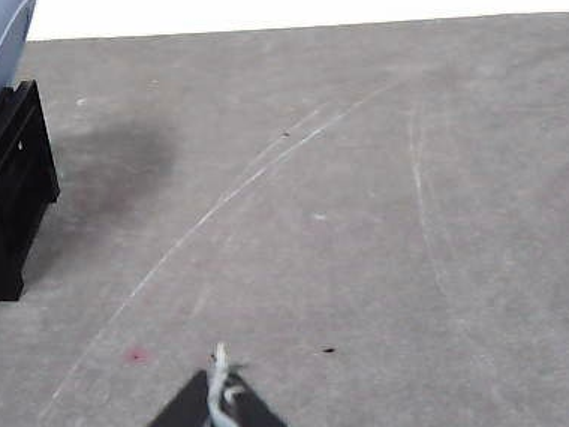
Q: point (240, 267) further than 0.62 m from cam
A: no
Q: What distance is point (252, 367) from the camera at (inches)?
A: 11.8 in
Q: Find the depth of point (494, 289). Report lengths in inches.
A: 13.9 in
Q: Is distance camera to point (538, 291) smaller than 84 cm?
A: yes
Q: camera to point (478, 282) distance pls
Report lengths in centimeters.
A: 35.8 cm
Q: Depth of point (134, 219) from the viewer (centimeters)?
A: 41.3 cm
